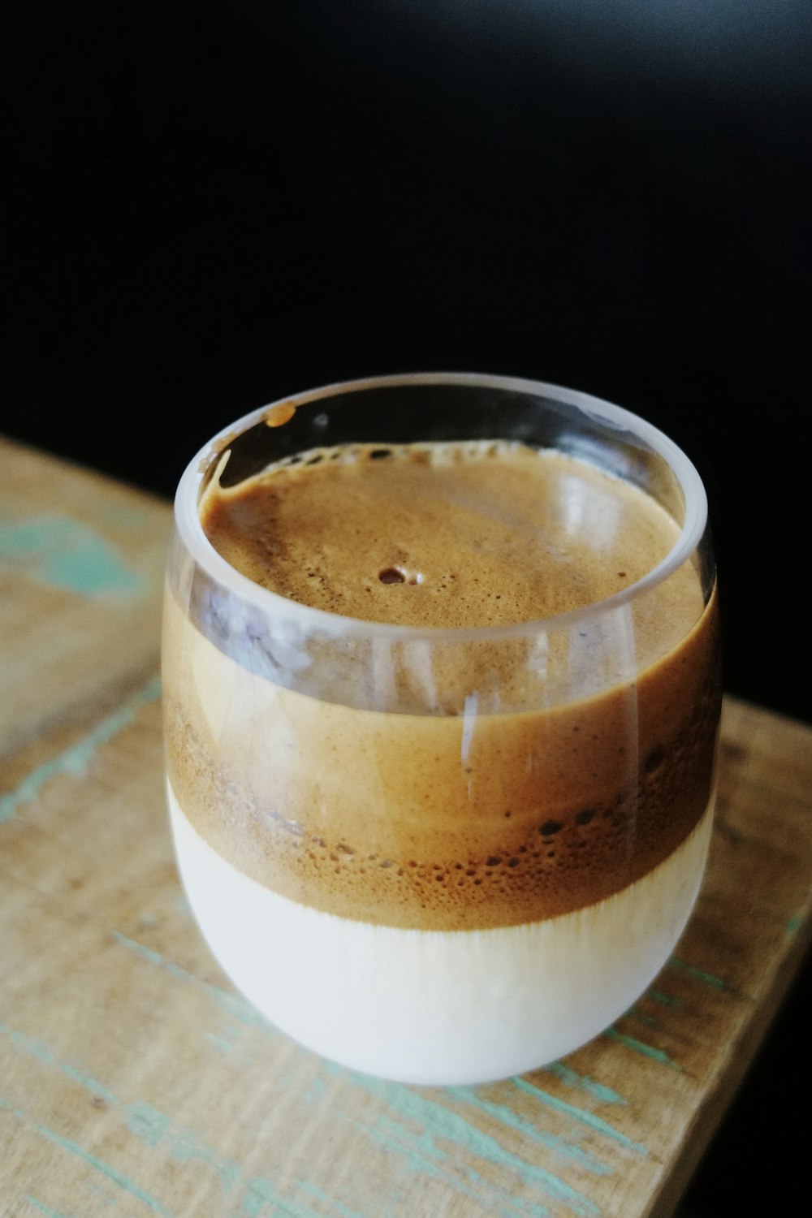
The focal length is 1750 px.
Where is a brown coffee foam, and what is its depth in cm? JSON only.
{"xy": [447, 784], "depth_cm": 23.3}
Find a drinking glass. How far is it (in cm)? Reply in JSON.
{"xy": [446, 758], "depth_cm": 23.2}
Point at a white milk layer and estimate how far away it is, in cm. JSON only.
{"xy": [439, 971], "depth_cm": 24.7}
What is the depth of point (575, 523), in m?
0.28
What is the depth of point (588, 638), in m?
0.23
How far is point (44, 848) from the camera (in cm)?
32.8
